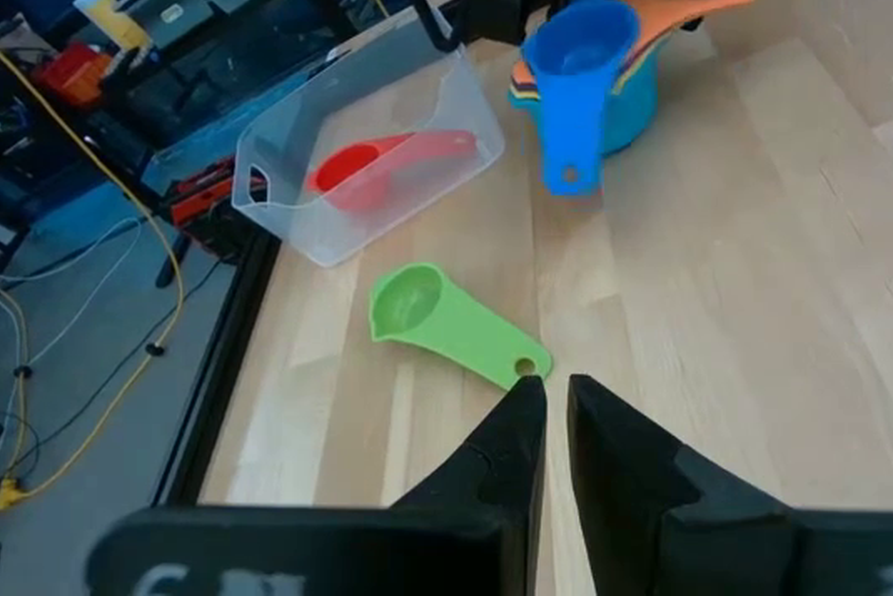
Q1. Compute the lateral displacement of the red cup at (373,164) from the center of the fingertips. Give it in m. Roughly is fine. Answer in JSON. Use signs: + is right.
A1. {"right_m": -0.10}

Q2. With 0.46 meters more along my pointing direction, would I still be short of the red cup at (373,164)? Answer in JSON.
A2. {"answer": false}

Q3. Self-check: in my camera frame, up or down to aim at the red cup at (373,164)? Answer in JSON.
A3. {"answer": "up"}

